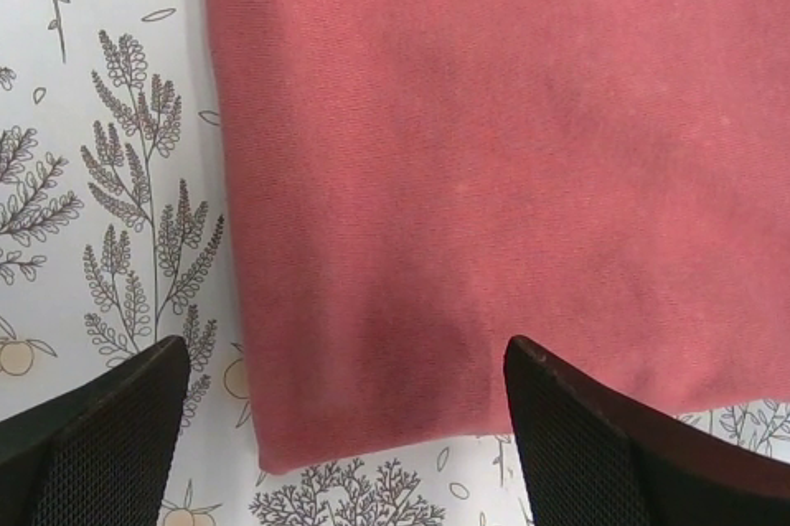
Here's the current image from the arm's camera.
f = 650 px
**Question:** How big is the gap between the gripper tips and the cloth at pixel (556, 104)?
a) 3.3in
b) 1.7in
**Answer:** a

